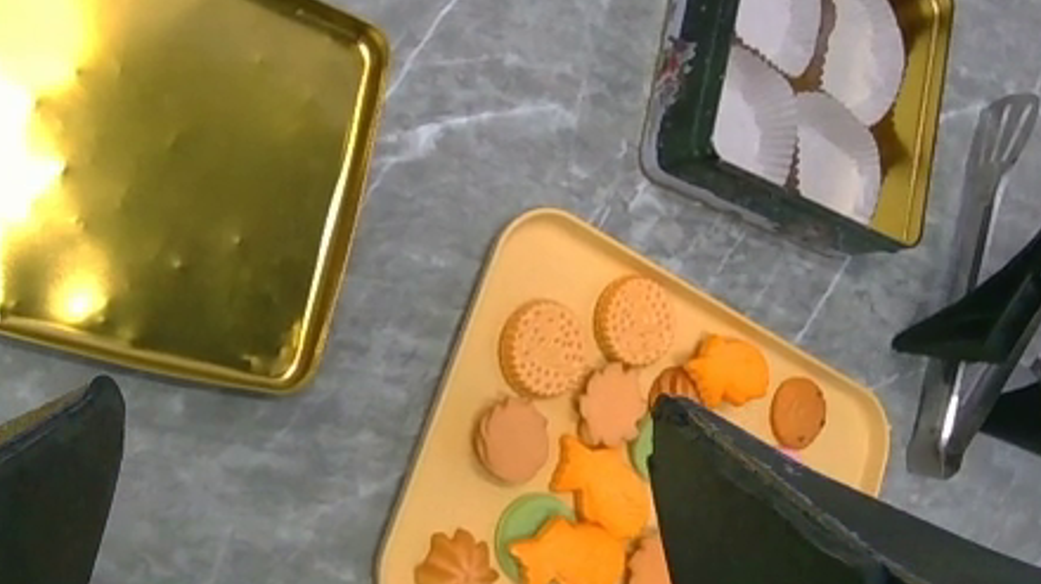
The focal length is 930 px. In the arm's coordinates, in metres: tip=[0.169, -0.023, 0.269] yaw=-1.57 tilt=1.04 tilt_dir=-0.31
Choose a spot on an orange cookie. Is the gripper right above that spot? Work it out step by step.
Orange cookie: at (542, 351)
Where the gripper would land: (109, 384)
Error right in the picture: about 0.203 m
Error up in the picture: about 0.018 m
Picture right, in the arm's axes = (cos(yaw), sin(yaw)) = (cos(-1.57), sin(-1.57)) = (0.001, -1.000)
Picture up, in the arm's axes = (-sin(yaw), cos(yaw)) = (1.000, 0.001)
Move = error right * picture right + error up * picture up = 0.203 * (0.001, -1.000) + 0.018 * (1.000, 0.001) = (0.018, -0.203) m
New position = tip + move = (0.169, -0.023) + (0.018, -0.203) = (0.187, -0.226) m
Distance to move = sqrt(0.018^2 + (-0.203)^2) = 0.204 m
Lined up (within 0.02 m)? 0.204 >= 0.02, so no
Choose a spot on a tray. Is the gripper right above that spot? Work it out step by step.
Tray: at (143, 150)
Where the gripper would land: (109, 384)
Error right in the picture: about 0.009 m
Error up in the picture: about 0.098 m
Picture right, in the arm's axes = (cos(yaw), sin(yaw)) = (cos(-1.57), sin(-1.57)) = (0.001, -1.000)
Picture up, in the arm's axes = (-sin(yaw), cos(yaw)) = (1.000, 0.001)
Move = error right * picture right + error up * picture up = 0.009 * (0.001, -1.000) + 0.098 * (1.000, 0.001) = (0.098, -0.009) m
New position = tip + move = (0.169, -0.023) + (0.098, -0.009) = (0.267, -0.032) m
Distance to move = sqrt(0.098^2 + (-0.009)^2) = 0.098 m
Lined up (within 0.02 m)? 0.098 >= 0.02, so no
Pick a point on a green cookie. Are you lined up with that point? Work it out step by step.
Green cookie: at (526, 516)
Where the gripper would land: (109, 384)
Error right in the picture: about 0.198 m
Error up in the picture: about -0.063 m
Picture right, in the arm's axes = (cos(yaw), sin(yaw)) = (cos(-1.57), sin(-1.57)) = (0.001, -1.000)
Picture up, in the arm's axes = (-sin(yaw), cos(yaw)) = (1.000, 0.001)
Move = error right * picture right + error up * picture up = 0.198 * (0.001, -1.000) + (-0.063) * (1.000, 0.001) = (-0.063, -0.198) m
New position = tip + move = (0.169, -0.023) + (-0.063, -0.198) = (0.106, -0.221) m
Distance to move = sqrt((-0.063)^2 + (-0.198)^2) = 0.208 m
Lined up (within 0.02 m)? 0.208 >= 0.02, so no
